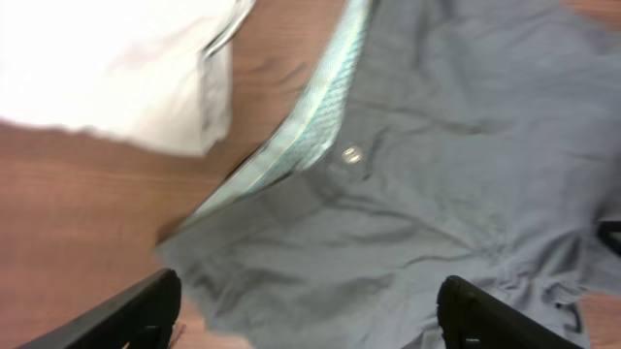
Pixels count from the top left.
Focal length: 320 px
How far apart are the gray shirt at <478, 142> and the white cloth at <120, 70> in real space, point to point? It comes to 341 millimetres.
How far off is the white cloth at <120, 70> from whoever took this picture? It's about 258 millimetres away.
